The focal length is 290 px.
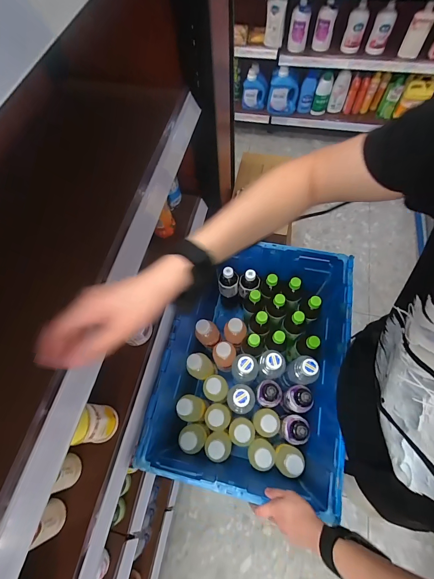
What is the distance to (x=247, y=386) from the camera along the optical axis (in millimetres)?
718

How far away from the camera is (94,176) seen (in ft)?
2.82

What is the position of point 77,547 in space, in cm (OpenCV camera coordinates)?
(-27.1, 50.1, 55.7)

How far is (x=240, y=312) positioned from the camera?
1.02m

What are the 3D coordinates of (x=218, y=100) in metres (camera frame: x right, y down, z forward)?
(0.005, -0.579, 0.878)

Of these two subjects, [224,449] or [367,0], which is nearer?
[224,449]

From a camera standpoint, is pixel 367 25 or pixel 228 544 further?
pixel 367 25

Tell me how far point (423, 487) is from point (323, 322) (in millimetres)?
472

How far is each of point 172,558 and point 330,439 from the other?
2.913 feet

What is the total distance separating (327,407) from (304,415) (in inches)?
2.38

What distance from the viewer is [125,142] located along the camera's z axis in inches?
29.60

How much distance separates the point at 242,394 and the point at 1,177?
2.934 ft

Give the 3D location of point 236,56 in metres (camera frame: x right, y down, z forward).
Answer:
(0.103, -1.230, 1.519)

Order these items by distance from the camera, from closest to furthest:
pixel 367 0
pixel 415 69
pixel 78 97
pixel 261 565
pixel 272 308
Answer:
pixel 78 97, pixel 272 308, pixel 261 565, pixel 367 0, pixel 415 69

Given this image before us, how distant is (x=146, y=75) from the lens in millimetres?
551

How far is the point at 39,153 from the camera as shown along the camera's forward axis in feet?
2.59

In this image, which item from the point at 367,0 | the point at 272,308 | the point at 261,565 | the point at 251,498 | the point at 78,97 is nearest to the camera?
the point at 251,498

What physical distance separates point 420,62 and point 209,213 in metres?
1.59

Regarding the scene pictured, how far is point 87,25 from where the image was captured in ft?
1.59

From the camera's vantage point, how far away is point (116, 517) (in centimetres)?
73.4

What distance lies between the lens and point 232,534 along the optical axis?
1.09 meters

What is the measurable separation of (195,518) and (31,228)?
1258mm
